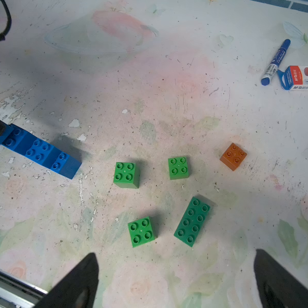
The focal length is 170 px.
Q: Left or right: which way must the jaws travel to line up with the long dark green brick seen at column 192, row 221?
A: right
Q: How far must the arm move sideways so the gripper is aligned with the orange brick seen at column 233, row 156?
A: right 10.3 centimetres
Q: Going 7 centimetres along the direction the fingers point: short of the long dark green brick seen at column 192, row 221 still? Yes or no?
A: yes
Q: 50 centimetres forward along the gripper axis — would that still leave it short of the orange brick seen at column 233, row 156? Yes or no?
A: no
